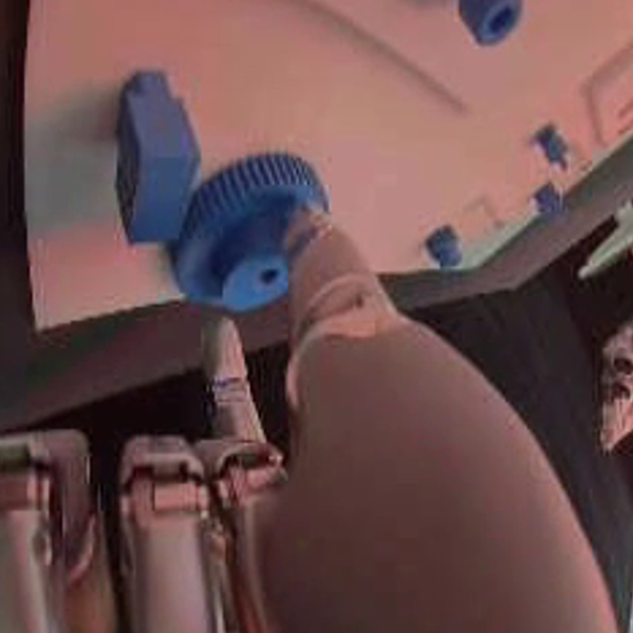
the spot at pixel [9, 183] vs the spot at pixel [150, 297] nearer camera:
the spot at pixel [9, 183]
the spot at pixel [474, 71] vs the spot at pixel [327, 9] nearer camera:
the spot at pixel [327, 9]
the spot at pixel [177, 58] vs the spot at pixel [539, 120] nearer camera:
the spot at pixel [177, 58]
estimated 3D distance, the spot at pixel [474, 71] to the spot at pixel [150, 297]:
140 mm
the spot at pixel [384, 42] observed depth:
89 mm
line length the spot at pixel [327, 9] to the spot at pixel [9, 183]:
85 mm
3D dist the spot at pixel [539, 120] to the spot at pixel [177, 58]:
181 mm
